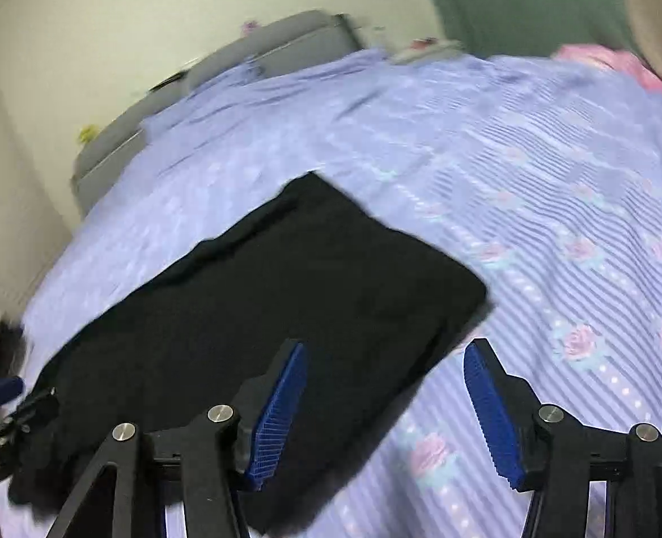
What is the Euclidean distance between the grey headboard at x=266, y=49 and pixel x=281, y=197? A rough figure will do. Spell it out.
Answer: one thousand six hundred thirteen millimetres
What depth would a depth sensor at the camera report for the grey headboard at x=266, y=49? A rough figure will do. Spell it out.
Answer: one thousand five hundred sixty-four millimetres
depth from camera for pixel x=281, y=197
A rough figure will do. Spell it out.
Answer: three hundred ninety-five millimetres
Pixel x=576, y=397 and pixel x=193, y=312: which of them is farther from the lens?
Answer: pixel x=193, y=312
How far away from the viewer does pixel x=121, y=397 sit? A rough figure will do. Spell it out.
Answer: two hundred forty-six millimetres
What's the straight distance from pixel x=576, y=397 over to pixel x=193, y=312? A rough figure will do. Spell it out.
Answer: three hundred two millimetres
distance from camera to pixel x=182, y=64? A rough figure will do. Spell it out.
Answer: one thousand seven hundred thirty-four millimetres
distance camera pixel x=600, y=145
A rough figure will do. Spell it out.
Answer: two hundred forty-five millimetres
